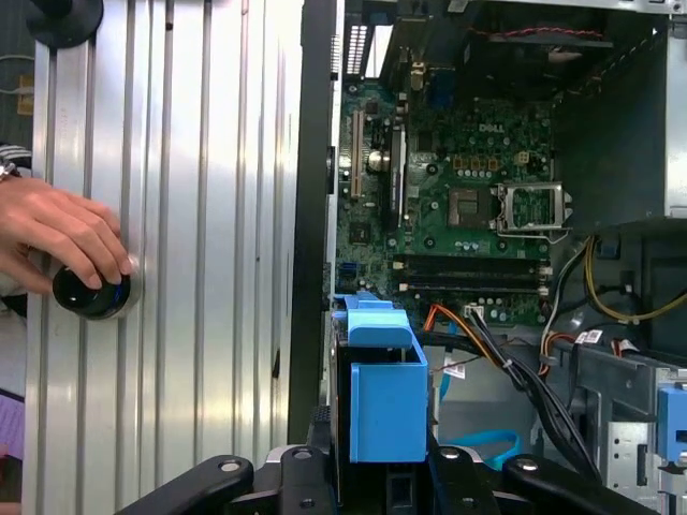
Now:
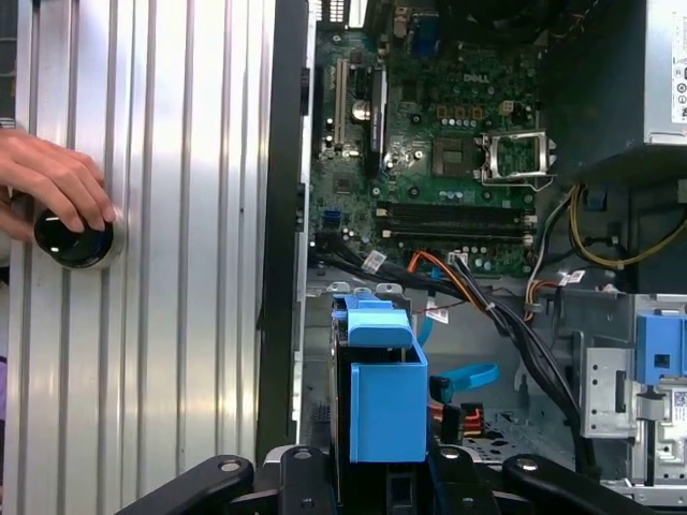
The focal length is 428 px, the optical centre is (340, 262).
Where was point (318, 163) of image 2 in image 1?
hidden
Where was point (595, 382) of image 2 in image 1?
[616, 456]
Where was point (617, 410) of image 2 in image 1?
[639, 483]
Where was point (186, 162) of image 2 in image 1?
[202, 209]
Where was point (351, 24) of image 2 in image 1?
[367, 75]
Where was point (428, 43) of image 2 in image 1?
[444, 95]
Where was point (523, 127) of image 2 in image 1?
[538, 177]
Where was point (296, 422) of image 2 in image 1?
hidden
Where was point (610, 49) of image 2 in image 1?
[628, 115]
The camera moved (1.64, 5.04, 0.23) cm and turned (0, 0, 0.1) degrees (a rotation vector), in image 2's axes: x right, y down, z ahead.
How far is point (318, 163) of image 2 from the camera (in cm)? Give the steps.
Match in image 1: hidden, so can't triangulate
Estimated depth ~ 42.6 cm
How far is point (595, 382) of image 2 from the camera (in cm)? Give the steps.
Match in image 1: (616, 456)
Lens distortion: small
Without the rotation = (616, 456) rotated by (0, 0, -0.1) degrees = (616, 456)
Parallax in y = 456 - 382 = 74 px
Pixels from centre = 456 - 262 = 194 px
Depth = (focal length * move down - pixels from centre * move ahead) / parallax = (428 * 5.04 - 194 * 0.23) / 74 = (2157.12 - 44.62) / 74 = 2112.5 / 74 = 28.5 cm
